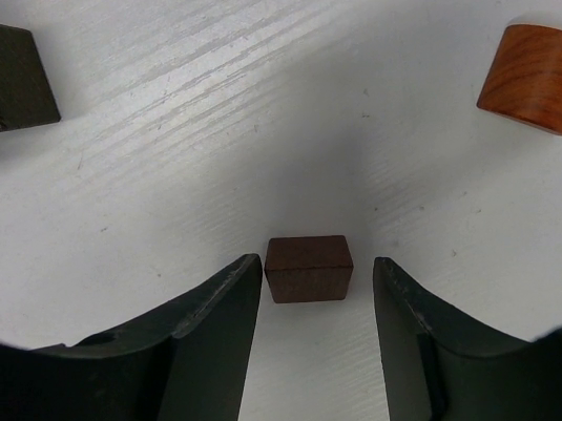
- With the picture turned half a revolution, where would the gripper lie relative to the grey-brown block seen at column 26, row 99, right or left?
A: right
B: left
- B
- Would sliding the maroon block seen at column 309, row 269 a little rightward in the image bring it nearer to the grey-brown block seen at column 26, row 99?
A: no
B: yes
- A
